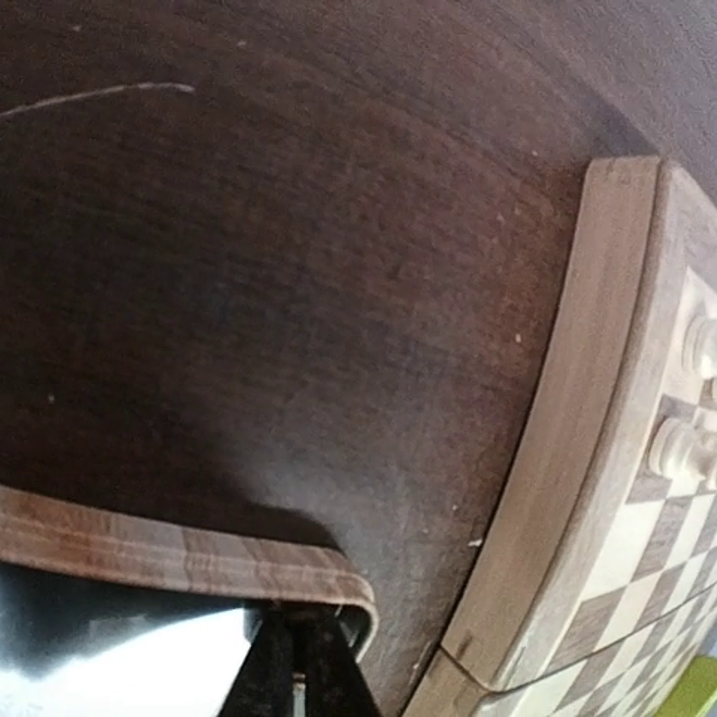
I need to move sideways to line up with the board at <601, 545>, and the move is 7.8 centimeters to the right.
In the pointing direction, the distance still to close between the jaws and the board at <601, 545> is 1.8 centimeters.
